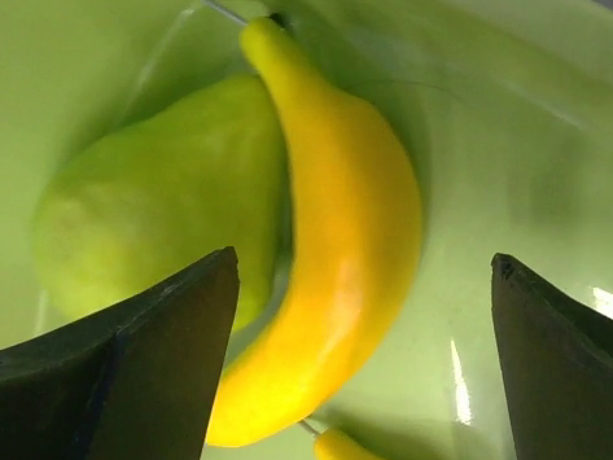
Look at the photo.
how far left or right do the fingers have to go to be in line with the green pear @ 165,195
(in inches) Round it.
left: 2
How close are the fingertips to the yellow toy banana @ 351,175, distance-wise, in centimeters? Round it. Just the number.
2
